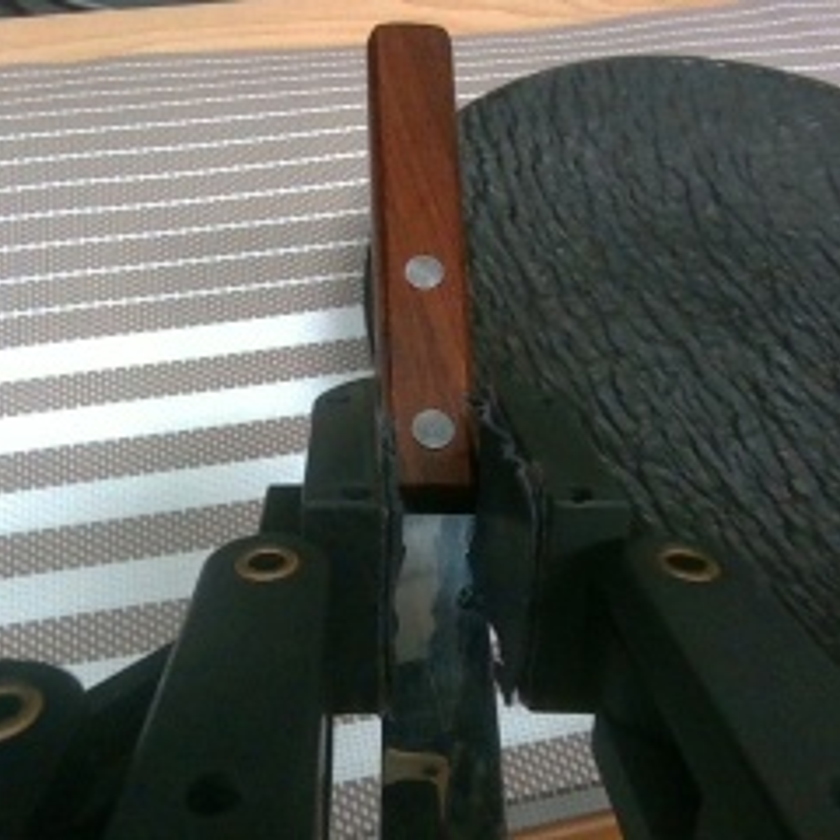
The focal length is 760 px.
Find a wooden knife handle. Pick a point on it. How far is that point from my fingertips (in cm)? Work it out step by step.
Where the fingertips would meet: pixel (425, 471), depth ≈ 11.4 cm
Wooden knife handle: pixel (418, 285), depth ≈ 10.3 cm
Forward = object depth - fingertip depth = 10.3 - 11.4 = -1.1 cm
Right of the fingertips ≈ -0.2 cm
Down from the fingertips ≈ -2.6 cm
Distance = √(forward² + right² + down²) = √((-1.1)² + (-0.2)² + (-2.6)²) = 2.8 cm
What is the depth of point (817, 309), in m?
0.218
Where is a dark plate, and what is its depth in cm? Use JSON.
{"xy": [775, 278], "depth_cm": 22.2}
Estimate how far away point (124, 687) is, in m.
0.068
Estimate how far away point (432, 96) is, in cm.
12.5
